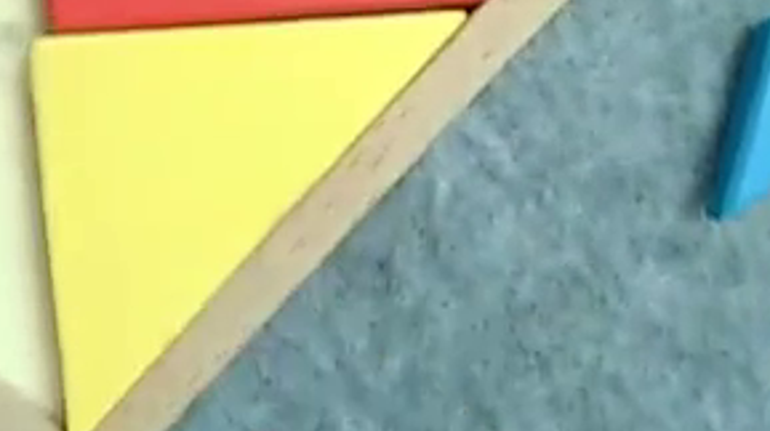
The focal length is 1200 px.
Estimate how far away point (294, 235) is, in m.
0.19
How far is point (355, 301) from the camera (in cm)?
20.2
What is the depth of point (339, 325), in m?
0.20
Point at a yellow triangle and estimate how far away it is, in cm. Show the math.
Position in the image: (182, 137)
Edges: (59, 37), (268, 227)
Apparent size = √((268 − 59)² + (227 − 37)²) = 282 px
Real size ≈ 4.3 cm
Distance = focal length × real size / apparent size = 1200 × 4.3 / 282 = 18.3 cm
